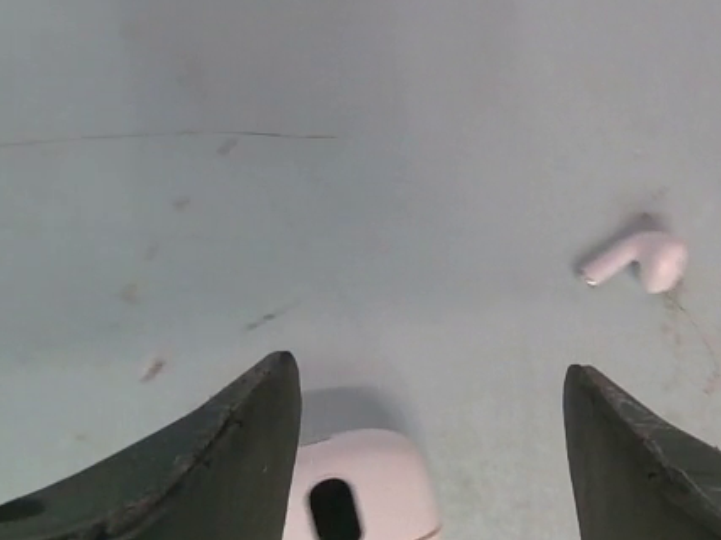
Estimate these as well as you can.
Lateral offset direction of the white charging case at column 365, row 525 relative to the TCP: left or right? To center on the white charging case at column 365, row 525, the arm must translate left.
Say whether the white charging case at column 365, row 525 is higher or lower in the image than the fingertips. In the image, the white charging case at column 365, row 525 appears lower than the fingertips.
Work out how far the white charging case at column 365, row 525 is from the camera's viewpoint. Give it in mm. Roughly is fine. The distance from the camera to the white charging case at column 365, row 525 is 191 millimeters.
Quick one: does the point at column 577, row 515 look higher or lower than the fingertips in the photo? In the photo, the point at column 577, row 515 appears lower than the fingertips.
